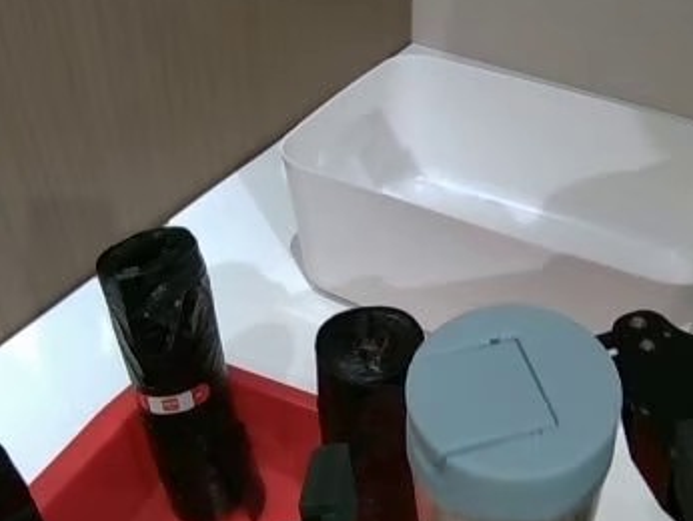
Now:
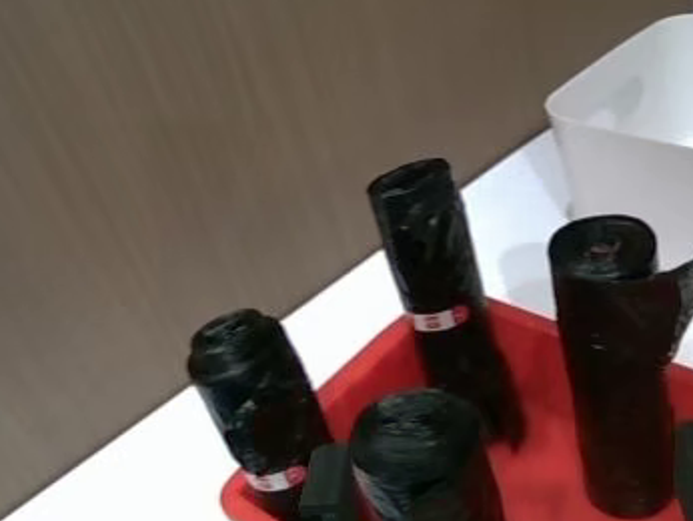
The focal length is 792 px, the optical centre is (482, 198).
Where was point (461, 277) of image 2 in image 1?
[205, 355]
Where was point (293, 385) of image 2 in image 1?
[19, 519]
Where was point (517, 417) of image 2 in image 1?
[256, 486]
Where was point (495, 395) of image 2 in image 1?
[234, 469]
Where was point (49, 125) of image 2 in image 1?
out of view
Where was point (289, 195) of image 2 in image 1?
out of view
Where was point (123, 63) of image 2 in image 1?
out of view
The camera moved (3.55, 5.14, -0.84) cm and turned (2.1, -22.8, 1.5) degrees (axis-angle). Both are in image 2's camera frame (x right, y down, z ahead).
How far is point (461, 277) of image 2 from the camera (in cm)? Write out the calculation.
Match in image 1: (205, 355)
Lens distortion: small
With the camera's turn undone = (205, 355) rotated by (-2.1, 22.8, -1.5) degrees = (534, 379)
Disparity in y = 379 - 277 = 102 px
Pixels from centre = 379 - 198 = 181 px
Depth = (focal length · move down - pixels from centre · move ahead) / disparity = (792 · 5.14 - 181 · (-0.84)) / 102 = (4070.88 - (-152.04)) / 102 = 4222.92 / 102 = 41.4 cm
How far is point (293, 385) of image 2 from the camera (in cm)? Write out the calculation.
Match in image 1: (19, 519)
Lens distortion: small
With the camera's turn undone = (19, 519) rotated by (-2.1, 22.8, -1.5) degrees = (382, 516)
Disparity in y = 516 - 385 = 131 px
Pixels from centre = 516 - 198 = 318 px
Depth = (focal length · move down - pixels from centre · move ahead) / disparity = (792 · 5.14 - 318 · (-0.84)) / 131 = (4070.88 - (-267.12)) / 131 = 4338 / 131 = 33.1 cm
